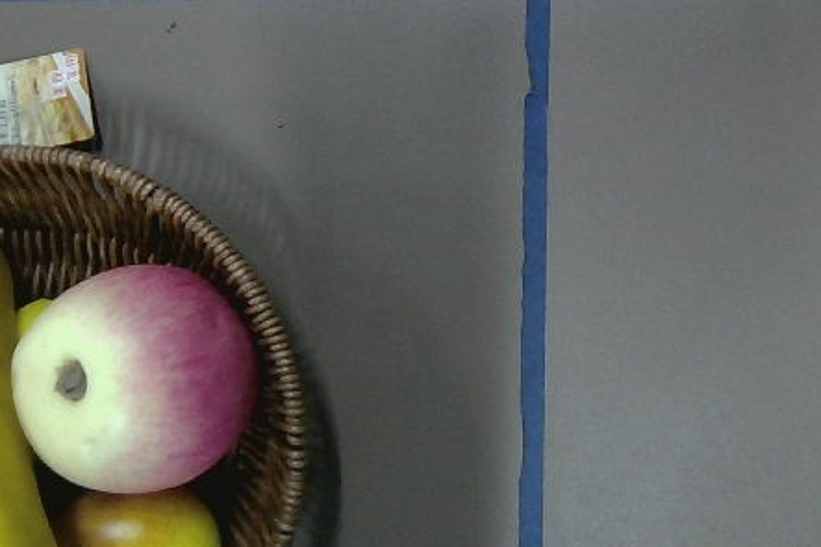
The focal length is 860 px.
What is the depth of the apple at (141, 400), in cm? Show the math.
Actual span: about 7.8 cm
Opposite edges: (100, 275), (170, 486)
Span in the image = sqrt((170 - 100)^2 + (486 - 275)^2) = 222 px
Depth = focal length * actual span / span in the image = 860 * 7.8 / 222 = 30.2 cm
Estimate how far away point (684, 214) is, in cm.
34.5
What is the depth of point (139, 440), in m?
0.284
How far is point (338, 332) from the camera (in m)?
0.361
